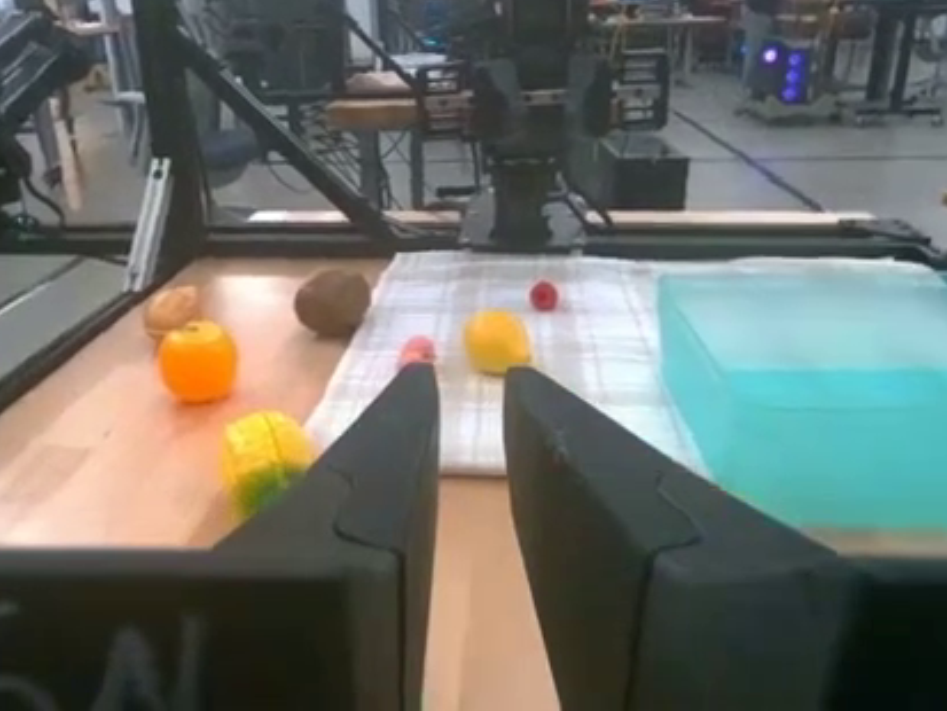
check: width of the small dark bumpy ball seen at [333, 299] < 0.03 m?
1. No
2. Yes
1.
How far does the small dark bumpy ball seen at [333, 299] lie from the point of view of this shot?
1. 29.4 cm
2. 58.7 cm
2.
